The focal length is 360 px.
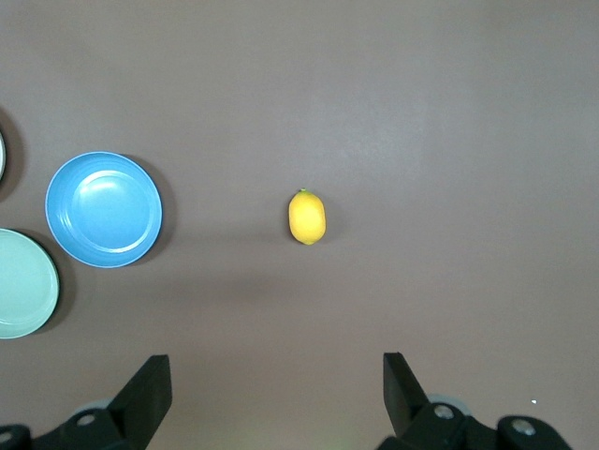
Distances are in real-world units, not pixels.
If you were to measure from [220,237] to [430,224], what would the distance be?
37.1 centimetres

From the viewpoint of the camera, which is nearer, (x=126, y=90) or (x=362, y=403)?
(x=126, y=90)

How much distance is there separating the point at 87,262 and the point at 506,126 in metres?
0.759

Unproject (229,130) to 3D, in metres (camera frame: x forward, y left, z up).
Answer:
(0.618, 0.123, 0.163)

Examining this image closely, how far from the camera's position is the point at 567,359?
2.191 feet

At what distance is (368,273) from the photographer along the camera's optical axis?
25.53 inches

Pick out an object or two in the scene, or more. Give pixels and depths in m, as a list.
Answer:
- table (276,374): 0.675 m

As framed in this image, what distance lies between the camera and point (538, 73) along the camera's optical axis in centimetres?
60.3

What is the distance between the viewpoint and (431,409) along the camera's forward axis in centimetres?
10.7

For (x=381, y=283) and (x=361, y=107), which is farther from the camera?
(x=381, y=283)

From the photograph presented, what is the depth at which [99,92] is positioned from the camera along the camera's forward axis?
24.05 inches

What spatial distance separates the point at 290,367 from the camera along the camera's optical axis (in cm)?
67.2

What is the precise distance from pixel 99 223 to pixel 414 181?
0.554 metres

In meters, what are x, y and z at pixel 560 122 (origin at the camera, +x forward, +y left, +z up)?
(0.613, -0.442, 0.178)

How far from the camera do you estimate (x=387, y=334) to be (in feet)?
2.176

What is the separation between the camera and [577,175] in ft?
2.048

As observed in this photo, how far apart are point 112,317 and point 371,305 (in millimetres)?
474

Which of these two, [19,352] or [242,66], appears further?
[19,352]
